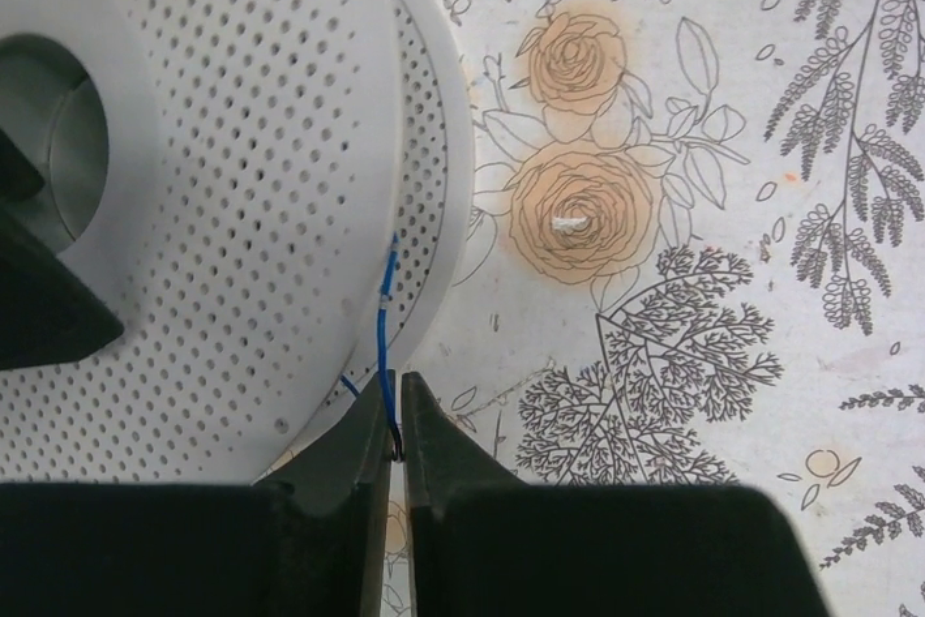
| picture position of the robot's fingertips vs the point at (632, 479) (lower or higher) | higher |
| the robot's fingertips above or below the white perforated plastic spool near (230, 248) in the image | below |
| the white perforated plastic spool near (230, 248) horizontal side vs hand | left |
